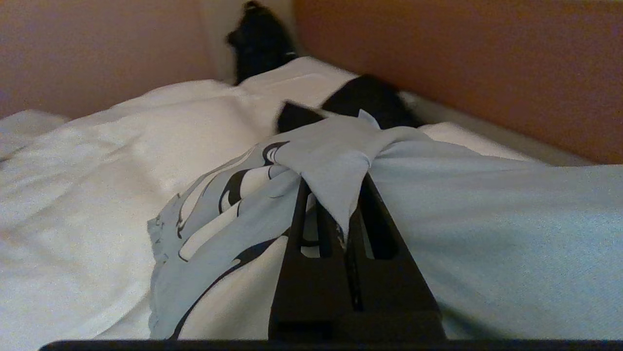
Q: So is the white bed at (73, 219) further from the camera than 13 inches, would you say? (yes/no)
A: yes
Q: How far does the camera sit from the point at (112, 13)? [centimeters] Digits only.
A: 164.0
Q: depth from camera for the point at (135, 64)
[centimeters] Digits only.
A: 180.2
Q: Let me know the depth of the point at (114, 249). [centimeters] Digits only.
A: 68.2
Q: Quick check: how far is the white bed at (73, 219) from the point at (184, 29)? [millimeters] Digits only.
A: 1500
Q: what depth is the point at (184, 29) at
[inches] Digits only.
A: 73.1
